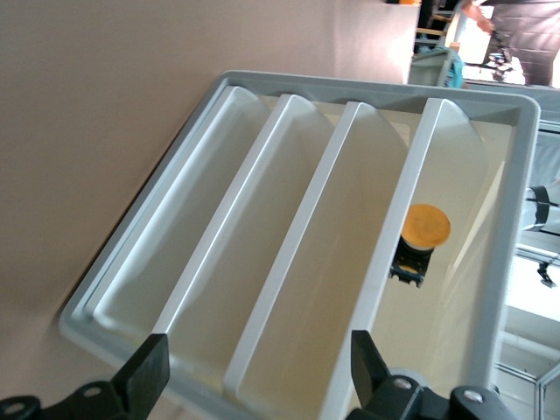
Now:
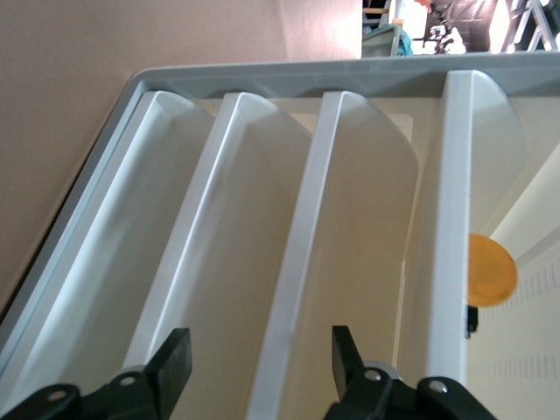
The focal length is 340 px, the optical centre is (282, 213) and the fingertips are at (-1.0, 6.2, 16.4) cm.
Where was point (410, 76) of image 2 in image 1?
[406, 98]
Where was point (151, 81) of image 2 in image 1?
[233, 79]
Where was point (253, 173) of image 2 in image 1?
[291, 152]
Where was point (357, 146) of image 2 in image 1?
[367, 143]
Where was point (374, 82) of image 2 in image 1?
[382, 99]
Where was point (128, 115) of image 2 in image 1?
[211, 103]
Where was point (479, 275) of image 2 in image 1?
[424, 227]
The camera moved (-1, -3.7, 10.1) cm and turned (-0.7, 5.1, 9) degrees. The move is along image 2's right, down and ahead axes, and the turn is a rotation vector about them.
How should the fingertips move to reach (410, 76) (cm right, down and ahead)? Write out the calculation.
Same point in image 1: (406, 98)
Lens distortion: small
Without the rotation = (406, 98) rotated by (0.7, -5.1, -9) degrees = (354, 81)
Parallax in x = 354 − 410 = -56 px
Pixels from centre = 354 − 282 = 72 px
Depth = (focal length × move right − pixels from centre × move ahead) ÷ parallax = (340 × (-1) − 72 × 10.1) ÷ (-56) = (-340 − 727.2) ÷ (-56) = -1067.2 ÷ (-56) = 19.1 cm
Right of the camera ≈ 7.3 cm
Down from the camera ≈ -7.8 cm
Offset = (right, down, depth) − fingertips = (7.3, -7.8, 19.1) − (-1.0, 6.2, 16.4) = (8.3, -14.0, 2.7) cm
Between the fingers? no
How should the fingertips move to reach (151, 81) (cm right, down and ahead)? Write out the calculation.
Same point in image 1: (233, 79)
Lens distortion: small
Without the rotation = (233, 79) rotated by (0.7, -5.1, -9) degrees = (180, 83)
Parallax in x = 180 − 151 = 29 px
Pixels from centre = 180 − 282 = -102 px
Depth = (focal length × move right − pixels from centre × move ahead) ÷ parallax = (340 × (-1) − (-102) × 10.1) ÷ 29 = (-340 − (-1030.2)) ÷ 29 = 690.2 ÷ 29 = 23.8 cm
Right of the camera = (x − centre x) × depth ÷ focal length = (151 − 282) × 23.8 ÷ 340 = -9.2 cm
Down from the camera = (y − centre y) × depth ÷ focal length = (81 − 213) × 23.8 ÷ 340 = -9.2 cm
Offset = (right, down, depth) − fingertips = (-9.2, -9.2, 23.8) − (-1.0, 6.2, 16.4) = (-8.2, -15.4, 7.4) cm
Between the fingers? no
